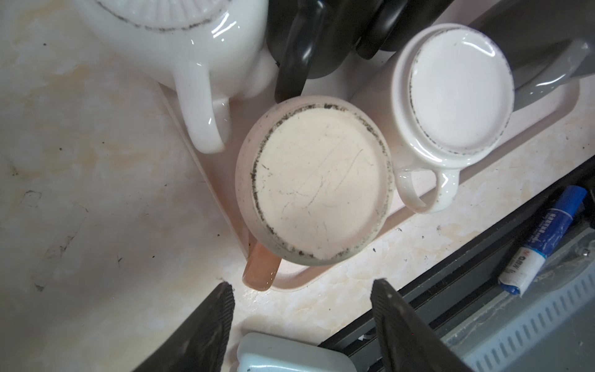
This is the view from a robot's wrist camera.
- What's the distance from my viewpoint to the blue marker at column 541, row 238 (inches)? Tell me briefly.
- Looking through the camera, the blue marker at column 541, row 238 is about 8.3 in away.
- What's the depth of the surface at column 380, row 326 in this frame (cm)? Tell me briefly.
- The surface at column 380, row 326 sits 9.0 cm from the camera.
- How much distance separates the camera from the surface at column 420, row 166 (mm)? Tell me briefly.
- From the viewpoint of this photo, the surface at column 420, row 166 is 138 mm away.
